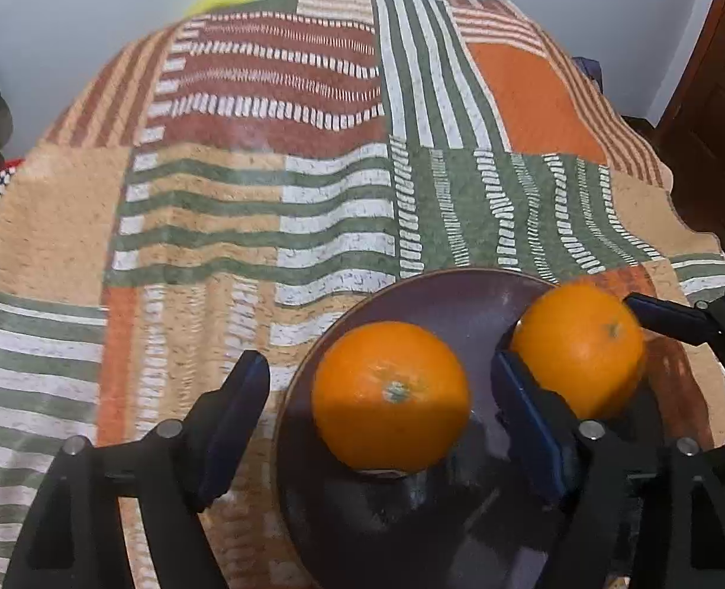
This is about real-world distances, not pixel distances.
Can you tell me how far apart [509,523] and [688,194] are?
2.105 m

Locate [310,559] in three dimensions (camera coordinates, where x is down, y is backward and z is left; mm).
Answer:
(108, -119, 22)

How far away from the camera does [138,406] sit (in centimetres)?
16.2

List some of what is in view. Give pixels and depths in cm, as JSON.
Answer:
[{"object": "plate", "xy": [476, 299], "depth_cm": 17.8}]

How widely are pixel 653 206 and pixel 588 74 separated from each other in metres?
1.044

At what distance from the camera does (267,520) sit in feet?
0.441

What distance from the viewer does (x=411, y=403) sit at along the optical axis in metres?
0.124

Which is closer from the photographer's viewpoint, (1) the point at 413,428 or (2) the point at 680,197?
(1) the point at 413,428

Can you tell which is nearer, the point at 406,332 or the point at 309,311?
the point at 406,332

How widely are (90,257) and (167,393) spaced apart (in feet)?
0.350

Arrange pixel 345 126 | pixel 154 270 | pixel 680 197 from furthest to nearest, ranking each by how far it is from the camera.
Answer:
pixel 680 197 → pixel 345 126 → pixel 154 270

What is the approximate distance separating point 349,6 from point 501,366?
1.305ft

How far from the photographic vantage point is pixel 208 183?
214 millimetres

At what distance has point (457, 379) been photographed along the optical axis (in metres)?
0.134

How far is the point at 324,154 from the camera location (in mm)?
247

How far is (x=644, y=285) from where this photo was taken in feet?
0.661

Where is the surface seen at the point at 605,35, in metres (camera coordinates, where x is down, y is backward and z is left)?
(-1.063, -0.976, -1.018)

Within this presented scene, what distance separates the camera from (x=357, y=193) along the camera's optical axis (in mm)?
220
